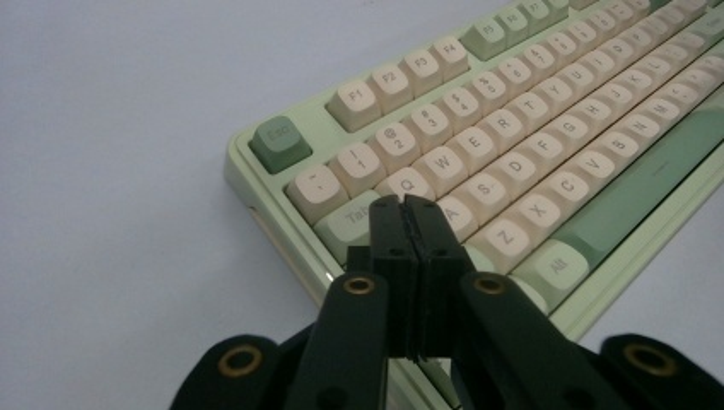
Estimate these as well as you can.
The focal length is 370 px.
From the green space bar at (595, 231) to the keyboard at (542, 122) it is 6cm.
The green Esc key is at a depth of 14cm.
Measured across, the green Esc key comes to 2cm.
